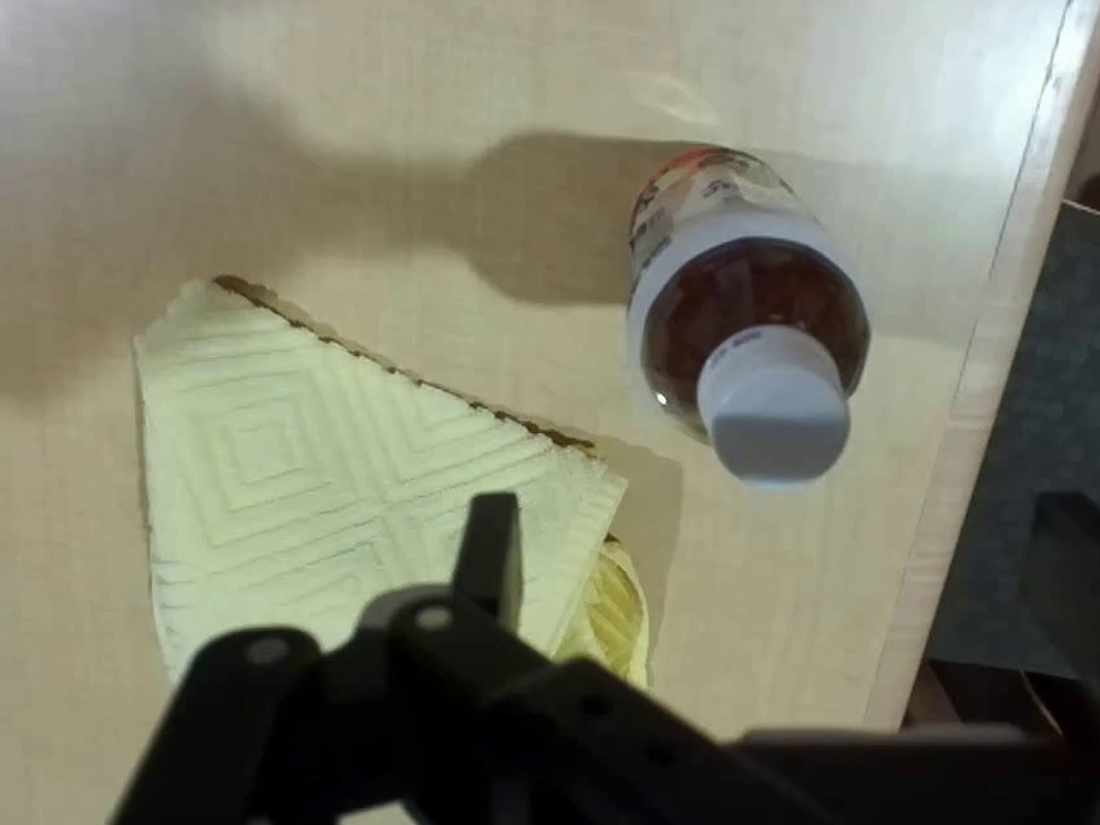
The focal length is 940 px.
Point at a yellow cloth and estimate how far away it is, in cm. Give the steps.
Location: (352, 476)
Edges: (144, 477), (629, 485)
Apparent span = sqrt((629 - 144)^2 + (485 - 477)^2) = 485 px
Real span ≈ 19.7 cm
Depth = focal length * real span / apparent span = 940 * 19.7 / 485 = 38.2 cm
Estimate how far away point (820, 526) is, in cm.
44.9
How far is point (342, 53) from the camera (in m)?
0.367
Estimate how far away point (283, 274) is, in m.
0.404
